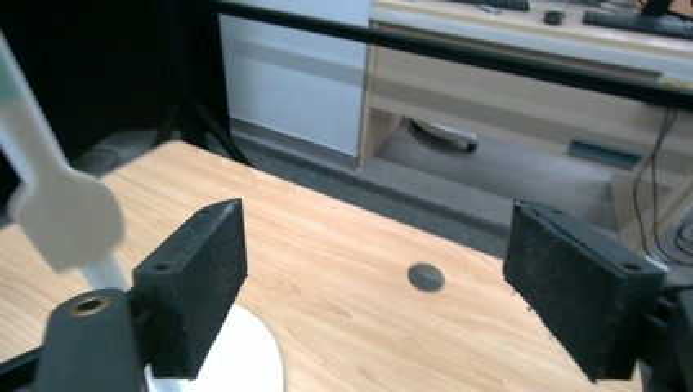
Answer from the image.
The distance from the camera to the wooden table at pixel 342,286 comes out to 45.4 cm.
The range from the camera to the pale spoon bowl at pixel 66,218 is 17.7 cm.
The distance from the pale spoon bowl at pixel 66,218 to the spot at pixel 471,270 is 45.3 cm.
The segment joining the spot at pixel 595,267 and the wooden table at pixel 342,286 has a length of 40.3 cm.
